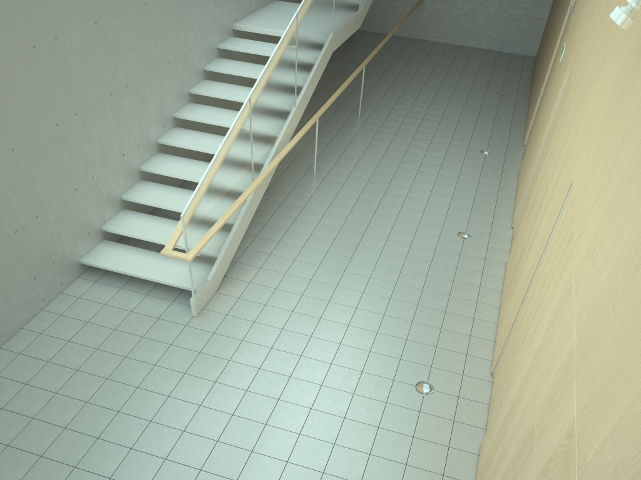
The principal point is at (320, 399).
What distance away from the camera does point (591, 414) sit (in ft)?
6.86

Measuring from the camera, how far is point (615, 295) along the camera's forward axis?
86.7 inches

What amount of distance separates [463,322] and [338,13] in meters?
5.18

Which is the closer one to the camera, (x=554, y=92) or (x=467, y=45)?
(x=554, y=92)

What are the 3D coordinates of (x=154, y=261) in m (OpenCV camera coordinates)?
(-1.90, -1.58, 6.10)

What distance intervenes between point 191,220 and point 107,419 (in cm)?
205

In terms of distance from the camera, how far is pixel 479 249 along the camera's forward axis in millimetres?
7004

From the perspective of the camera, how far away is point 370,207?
7593 millimetres

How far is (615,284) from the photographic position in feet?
7.32

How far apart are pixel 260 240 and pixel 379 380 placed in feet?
9.21

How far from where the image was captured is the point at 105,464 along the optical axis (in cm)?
440

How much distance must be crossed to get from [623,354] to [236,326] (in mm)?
4292

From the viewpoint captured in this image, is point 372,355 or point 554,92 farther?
point 554,92

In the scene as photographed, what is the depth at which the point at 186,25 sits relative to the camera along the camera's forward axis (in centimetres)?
682

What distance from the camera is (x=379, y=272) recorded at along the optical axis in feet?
21.4

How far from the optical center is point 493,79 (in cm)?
1185

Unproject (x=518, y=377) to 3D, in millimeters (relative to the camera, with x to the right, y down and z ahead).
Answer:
(1428, -157, 3834)

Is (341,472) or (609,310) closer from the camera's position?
(609,310)

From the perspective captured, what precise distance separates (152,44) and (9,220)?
2.99 m

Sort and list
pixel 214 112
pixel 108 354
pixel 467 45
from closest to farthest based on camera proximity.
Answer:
pixel 108 354
pixel 214 112
pixel 467 45

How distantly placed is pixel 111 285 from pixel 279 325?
2.02 metres

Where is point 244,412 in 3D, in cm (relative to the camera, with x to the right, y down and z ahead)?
(-70, 12, 487)

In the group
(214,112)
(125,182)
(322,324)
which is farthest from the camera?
(214,112)
